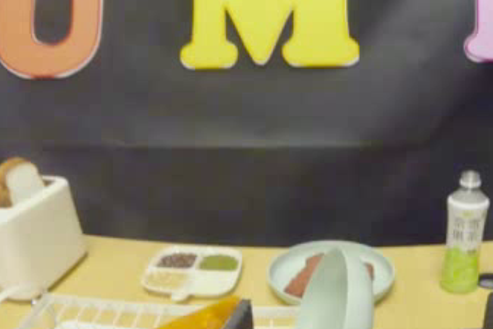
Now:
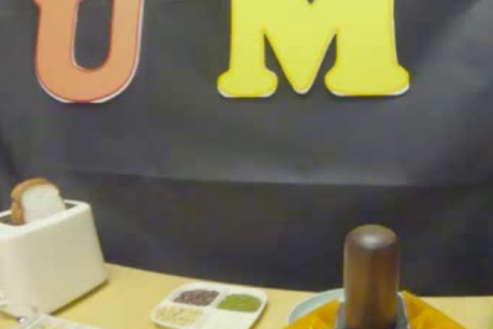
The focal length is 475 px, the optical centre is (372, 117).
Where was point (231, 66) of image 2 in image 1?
[193, 40]
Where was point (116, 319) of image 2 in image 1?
[110, 288]
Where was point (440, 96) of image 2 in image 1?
[386, 66]
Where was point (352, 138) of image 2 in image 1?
[306, 105]
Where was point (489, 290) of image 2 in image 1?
[439, 239]
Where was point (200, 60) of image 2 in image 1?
[162, 35]
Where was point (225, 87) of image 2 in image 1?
[187, 59]
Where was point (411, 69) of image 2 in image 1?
[361, 43]
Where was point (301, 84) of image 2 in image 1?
[260, 56]
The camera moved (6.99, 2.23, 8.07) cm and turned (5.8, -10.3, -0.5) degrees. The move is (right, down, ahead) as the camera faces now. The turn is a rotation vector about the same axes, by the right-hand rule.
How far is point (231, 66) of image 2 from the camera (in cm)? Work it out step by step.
Match in image 1: (193, 40)
Lens distortion: too large to triangulate
Depth by eye ≈ 80.4 cm
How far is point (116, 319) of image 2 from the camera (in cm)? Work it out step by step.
Match in image 1: (110, 288)
Lens distortion: too large to triangulate
Depth by eye ≈ 54.6 cm
